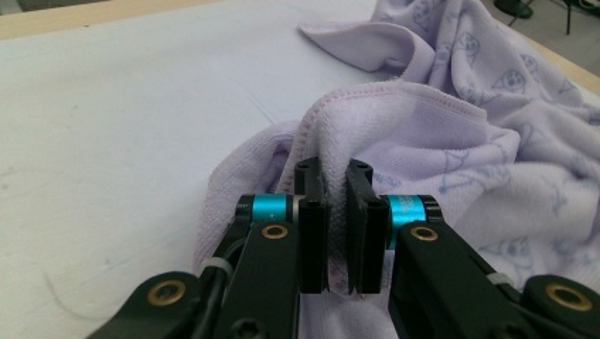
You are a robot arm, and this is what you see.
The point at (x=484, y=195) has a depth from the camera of 14.9 cm.
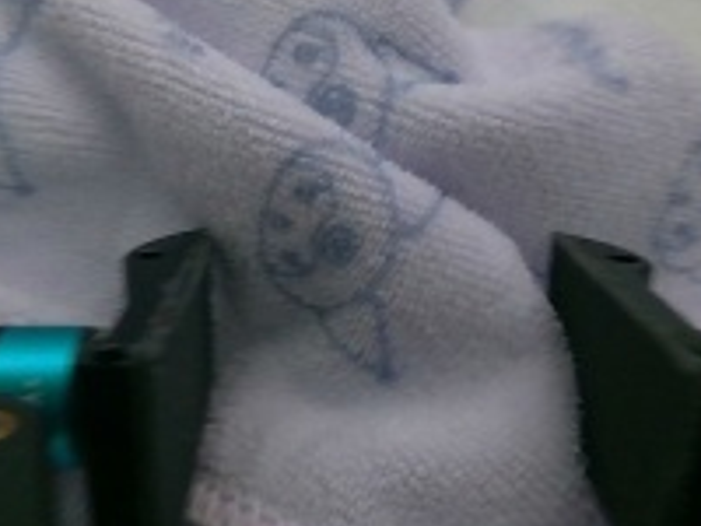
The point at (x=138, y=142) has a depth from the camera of 9.6 cm.
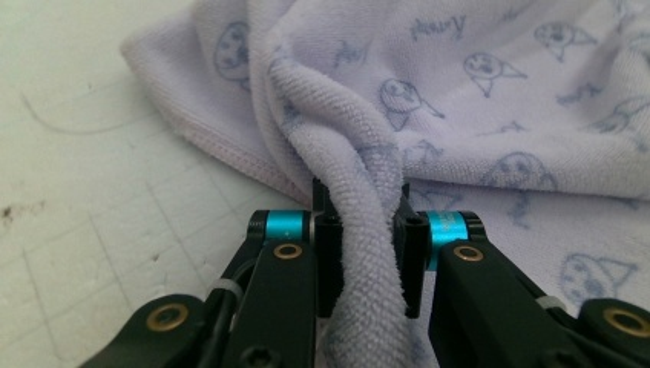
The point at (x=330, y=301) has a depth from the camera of 8.0 cm.
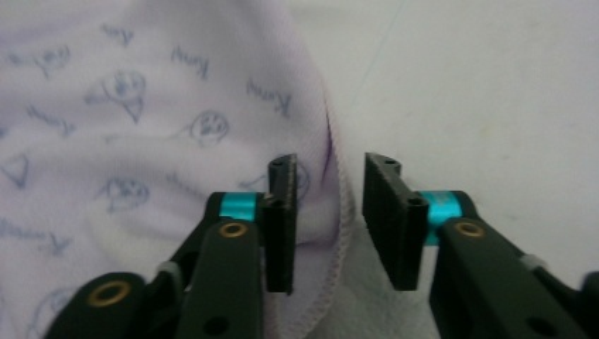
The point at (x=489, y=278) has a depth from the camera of 5.3 cm.
